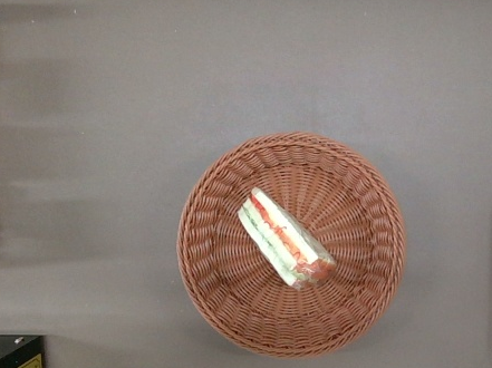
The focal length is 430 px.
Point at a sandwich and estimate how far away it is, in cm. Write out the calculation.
Pixel: (283, 241)
Endpoints: (264, 257), (297, 224)
Span in pixels = sqrt((297 - 264)^2 + (257 - 224)^2) = 47 px
Actual span: about 5.7 cm
Depth = focal length * actual span / span in pixels = 430 * 5.7 / 47 = 52.1 cm
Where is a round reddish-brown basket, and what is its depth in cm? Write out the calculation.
Pixel: (212, 293)
Endpoints: (176, 244), (405, 244)
Span in pixels = 405 - 176 = 229 px
Actual span: about 29.4 cm
Depth = focal length * actual span / span in pixels = 430 * 29.4 / 229 = 55.2 cm
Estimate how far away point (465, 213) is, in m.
0.61
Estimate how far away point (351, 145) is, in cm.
59.7
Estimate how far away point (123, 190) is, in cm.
60.4
